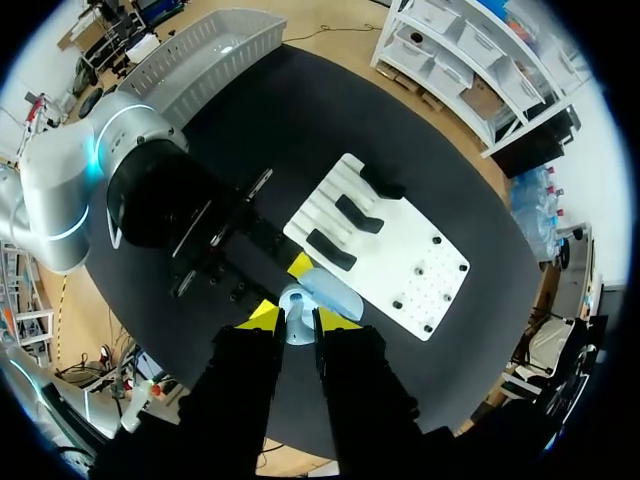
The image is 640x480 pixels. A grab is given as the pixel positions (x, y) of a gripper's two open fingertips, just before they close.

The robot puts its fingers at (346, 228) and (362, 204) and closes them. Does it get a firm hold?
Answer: Yes

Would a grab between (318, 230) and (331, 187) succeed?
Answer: No

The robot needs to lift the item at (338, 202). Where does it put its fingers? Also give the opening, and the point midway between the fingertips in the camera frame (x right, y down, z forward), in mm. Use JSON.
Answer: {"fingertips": [[346, 228], [363, 205]], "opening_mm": 42, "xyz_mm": [65, -22, 284]}

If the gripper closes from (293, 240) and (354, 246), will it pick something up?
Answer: Yes

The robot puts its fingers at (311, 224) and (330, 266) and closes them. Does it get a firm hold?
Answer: No

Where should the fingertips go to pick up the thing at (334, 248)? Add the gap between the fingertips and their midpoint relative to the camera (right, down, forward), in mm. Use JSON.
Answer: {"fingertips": [[318, 262], [337, 238]], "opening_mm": 42, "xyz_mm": [28, 23, 282]}

